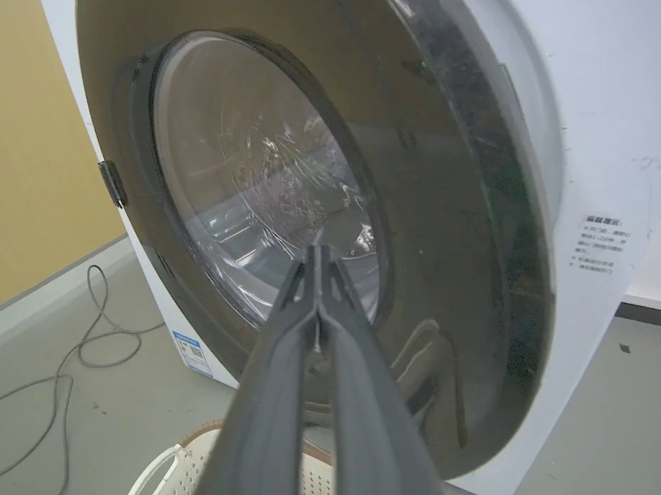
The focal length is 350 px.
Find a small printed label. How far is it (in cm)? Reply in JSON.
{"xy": [605, 238], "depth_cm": 24.8}
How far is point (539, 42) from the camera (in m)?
0.21
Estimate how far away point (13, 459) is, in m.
0.62
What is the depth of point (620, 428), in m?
0.58
